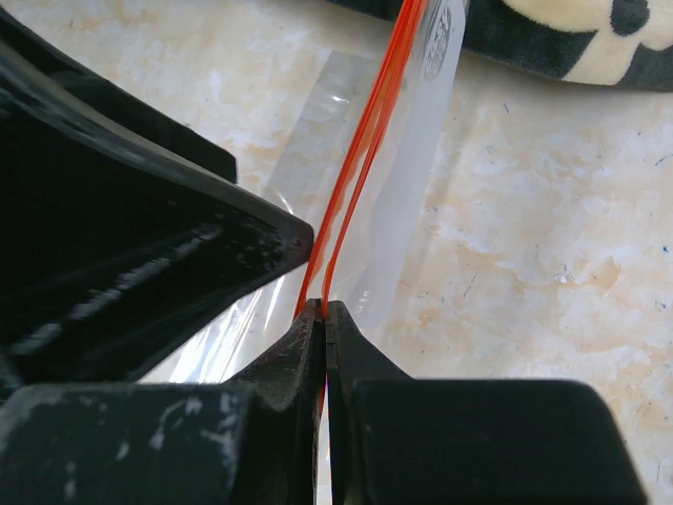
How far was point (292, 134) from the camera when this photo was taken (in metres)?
0.303

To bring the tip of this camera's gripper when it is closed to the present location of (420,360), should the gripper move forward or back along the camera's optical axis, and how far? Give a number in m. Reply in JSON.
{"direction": "forward", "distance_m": 0.115}

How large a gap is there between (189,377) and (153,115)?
0.670 feet

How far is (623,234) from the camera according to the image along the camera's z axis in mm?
254

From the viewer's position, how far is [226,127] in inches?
12.33

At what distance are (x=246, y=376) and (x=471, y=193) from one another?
23.0 cm

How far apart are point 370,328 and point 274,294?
0.230 feet

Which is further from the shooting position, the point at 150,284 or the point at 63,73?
the point at 63,73

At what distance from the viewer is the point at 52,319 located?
0.080m

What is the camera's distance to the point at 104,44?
34.5 cm

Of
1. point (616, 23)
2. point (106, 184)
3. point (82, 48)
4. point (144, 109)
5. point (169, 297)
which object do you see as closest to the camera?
point (106, 184)

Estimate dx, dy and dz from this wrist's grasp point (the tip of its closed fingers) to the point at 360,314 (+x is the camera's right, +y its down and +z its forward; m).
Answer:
(0.019, 0.018, 0.122)

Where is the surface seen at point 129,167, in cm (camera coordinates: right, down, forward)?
(-4.0, -1.7, 7.9)

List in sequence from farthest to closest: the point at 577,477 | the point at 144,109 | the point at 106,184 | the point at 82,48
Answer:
the point at 82,48, the point at 144,109, the point at 106,184, the point at 577,477

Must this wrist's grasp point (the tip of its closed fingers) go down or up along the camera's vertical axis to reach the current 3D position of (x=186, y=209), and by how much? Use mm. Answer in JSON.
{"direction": "up", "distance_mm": 30}

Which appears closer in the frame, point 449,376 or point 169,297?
point 169,297

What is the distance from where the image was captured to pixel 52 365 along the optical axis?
81mm

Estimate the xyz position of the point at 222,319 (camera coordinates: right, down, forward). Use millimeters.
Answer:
(-80, 44, 290)

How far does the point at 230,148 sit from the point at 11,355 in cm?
25.8

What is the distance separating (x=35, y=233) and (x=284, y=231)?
57 millimetres

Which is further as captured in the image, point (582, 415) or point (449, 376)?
point (449, 376)

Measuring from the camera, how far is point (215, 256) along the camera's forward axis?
10.3 cm

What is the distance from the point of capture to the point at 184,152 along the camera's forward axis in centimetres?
14.9

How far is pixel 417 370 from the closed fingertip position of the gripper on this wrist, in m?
0.137

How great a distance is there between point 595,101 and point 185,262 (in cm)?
28.9

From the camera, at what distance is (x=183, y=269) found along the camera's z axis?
0.323ft

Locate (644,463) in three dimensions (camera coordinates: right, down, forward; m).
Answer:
(0.176, 0.119, 0.234)
